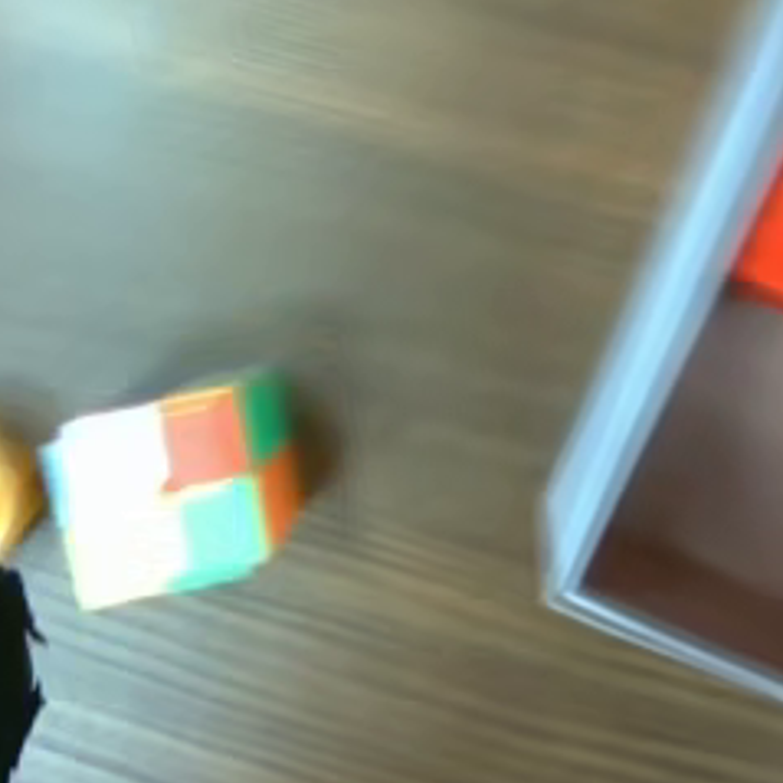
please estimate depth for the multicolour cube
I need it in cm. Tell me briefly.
Roughly 29.6 cm from the viewpoint.
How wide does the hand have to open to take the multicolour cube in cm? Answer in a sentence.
It measures about 6.8 cm.
